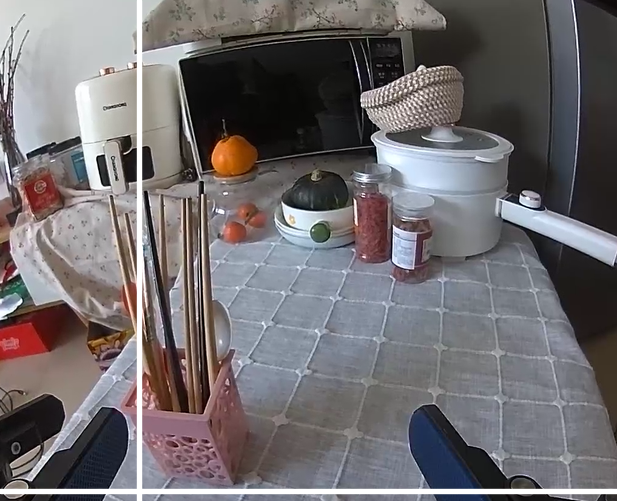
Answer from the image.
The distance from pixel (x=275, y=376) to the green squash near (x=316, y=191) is thirty-four centimetres.
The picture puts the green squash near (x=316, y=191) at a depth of sixty-two centimetres.
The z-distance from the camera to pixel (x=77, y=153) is seventy-seven centimetres.
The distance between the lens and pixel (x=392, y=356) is forty centimetres.
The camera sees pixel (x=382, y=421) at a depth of thirty-two centimetres.
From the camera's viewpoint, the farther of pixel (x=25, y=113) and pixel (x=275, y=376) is pixel (x=25, y=113).
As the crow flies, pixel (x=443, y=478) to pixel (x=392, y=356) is thirty-three centimetres.
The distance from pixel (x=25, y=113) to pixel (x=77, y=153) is thirty-three centimetres.
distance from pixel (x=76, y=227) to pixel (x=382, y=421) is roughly seventy-four centimetres
